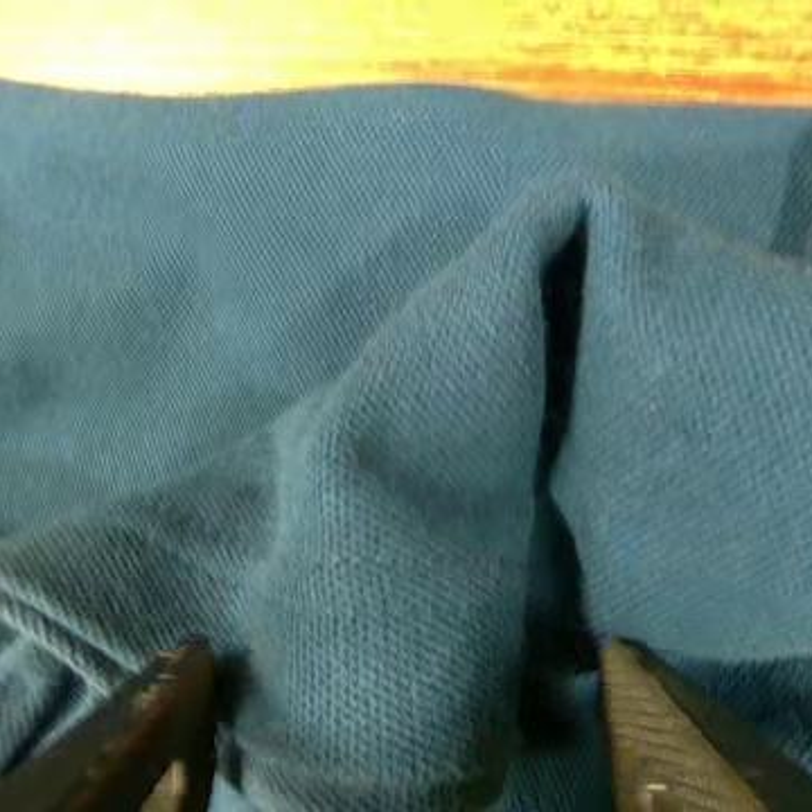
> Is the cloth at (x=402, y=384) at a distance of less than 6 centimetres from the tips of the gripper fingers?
Yes.
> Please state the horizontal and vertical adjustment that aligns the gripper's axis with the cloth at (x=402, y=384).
0.3 centimetres to the left / 3.5 centimetres up.
